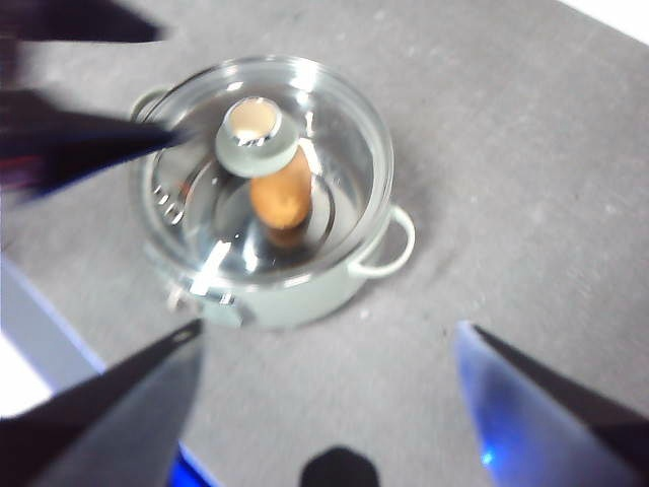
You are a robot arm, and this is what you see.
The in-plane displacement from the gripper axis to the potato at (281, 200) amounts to 4.9 cm to the left and 5.0 cm down.
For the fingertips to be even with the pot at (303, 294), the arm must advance 23.7 cm.
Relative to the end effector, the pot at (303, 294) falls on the left.
